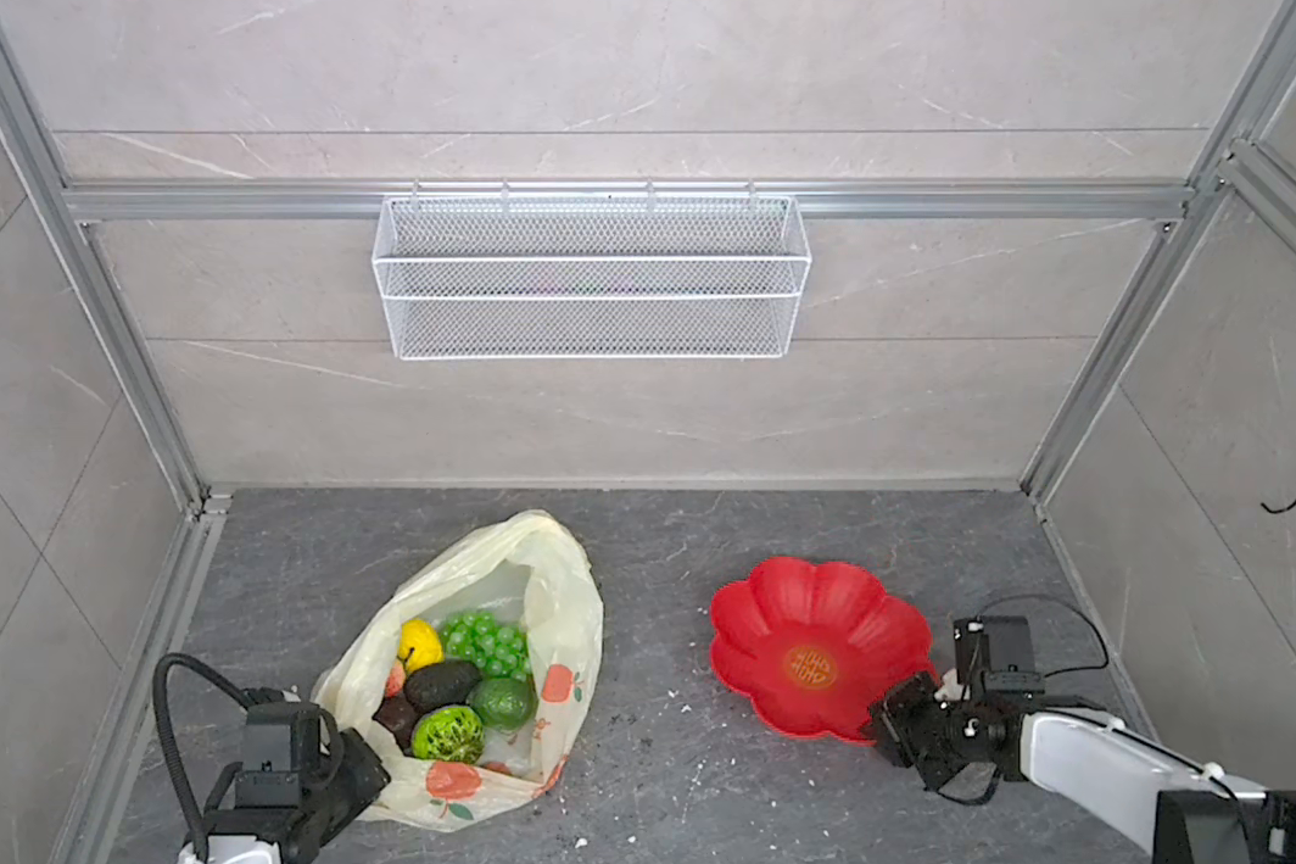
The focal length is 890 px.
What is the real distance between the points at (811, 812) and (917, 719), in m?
0.165
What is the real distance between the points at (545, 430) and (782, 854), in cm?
61.9
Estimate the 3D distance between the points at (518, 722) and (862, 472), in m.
0.625
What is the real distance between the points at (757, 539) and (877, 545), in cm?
16.0
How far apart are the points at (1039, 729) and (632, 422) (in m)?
0.670
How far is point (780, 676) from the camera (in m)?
1.021
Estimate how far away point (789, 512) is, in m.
1.212
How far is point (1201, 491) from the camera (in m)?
0.987
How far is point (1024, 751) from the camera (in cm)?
67.0
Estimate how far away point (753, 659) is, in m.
1.027
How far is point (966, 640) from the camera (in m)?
0.787
